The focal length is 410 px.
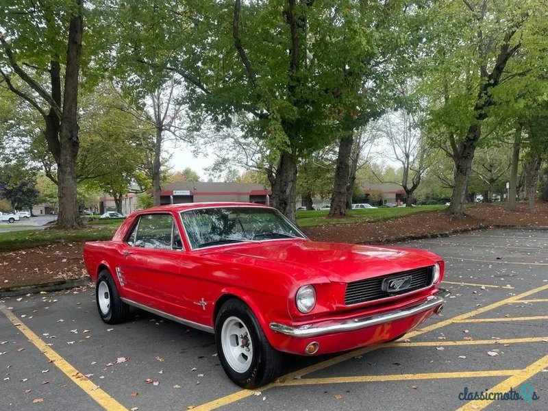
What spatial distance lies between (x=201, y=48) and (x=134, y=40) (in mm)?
2491

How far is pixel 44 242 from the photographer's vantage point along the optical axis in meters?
11.0

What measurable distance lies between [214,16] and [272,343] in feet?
32.7

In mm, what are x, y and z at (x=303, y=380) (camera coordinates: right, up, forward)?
(257, -1544, 3615)

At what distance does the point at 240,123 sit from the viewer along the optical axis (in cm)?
1343

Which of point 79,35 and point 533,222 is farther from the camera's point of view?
point 533,222

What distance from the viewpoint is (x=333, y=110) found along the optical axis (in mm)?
11258

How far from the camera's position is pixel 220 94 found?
1103cm

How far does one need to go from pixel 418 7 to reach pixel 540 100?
7237 mm

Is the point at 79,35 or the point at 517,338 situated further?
the point at 79,35

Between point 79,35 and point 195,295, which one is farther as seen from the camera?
point 79,35

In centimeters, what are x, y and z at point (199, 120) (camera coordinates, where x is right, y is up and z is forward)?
(-225, 256, 1241)

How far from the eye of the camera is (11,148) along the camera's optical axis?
90.2 ft

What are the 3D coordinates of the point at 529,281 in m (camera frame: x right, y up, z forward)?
(4.65, -1.39, 7.46)

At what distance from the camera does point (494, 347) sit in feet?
14.0

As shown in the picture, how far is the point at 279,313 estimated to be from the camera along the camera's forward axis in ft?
10.3

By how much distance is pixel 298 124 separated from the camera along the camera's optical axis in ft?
36.2

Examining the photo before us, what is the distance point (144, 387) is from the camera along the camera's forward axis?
360 centimetres

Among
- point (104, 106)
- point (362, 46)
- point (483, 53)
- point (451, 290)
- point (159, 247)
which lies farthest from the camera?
point (104, 106)

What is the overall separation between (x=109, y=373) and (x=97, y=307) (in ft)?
7.97

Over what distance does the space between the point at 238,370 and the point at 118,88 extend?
23598 mm

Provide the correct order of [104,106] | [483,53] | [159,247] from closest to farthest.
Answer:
[159,247], [483,53], [104,106]

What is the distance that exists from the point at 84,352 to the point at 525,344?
476cm
